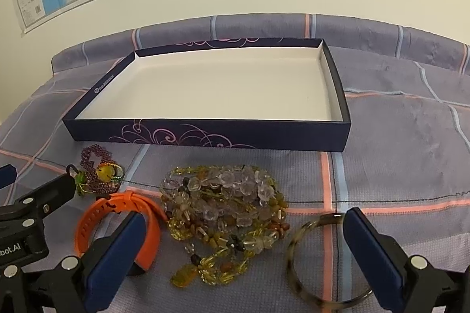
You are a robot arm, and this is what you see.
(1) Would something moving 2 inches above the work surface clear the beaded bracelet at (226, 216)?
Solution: yes
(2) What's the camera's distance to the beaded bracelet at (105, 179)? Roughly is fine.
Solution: about 7 inches
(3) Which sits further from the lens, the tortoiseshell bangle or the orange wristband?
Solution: the orange wristband
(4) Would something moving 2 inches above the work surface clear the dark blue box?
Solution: yes
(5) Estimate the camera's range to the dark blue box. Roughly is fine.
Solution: about 10 inches
